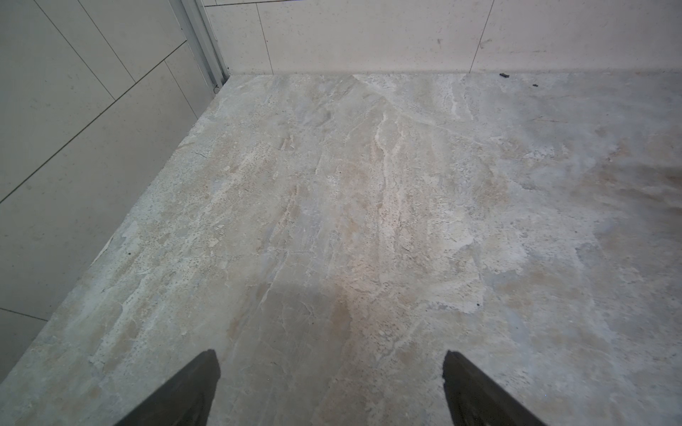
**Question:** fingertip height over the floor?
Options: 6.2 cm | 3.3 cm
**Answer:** 6.2 cm

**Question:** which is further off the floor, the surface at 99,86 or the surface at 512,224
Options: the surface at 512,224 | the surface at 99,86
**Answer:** the surface at 99,86

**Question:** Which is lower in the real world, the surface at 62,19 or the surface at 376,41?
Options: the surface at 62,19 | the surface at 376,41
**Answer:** the surface at 376,41

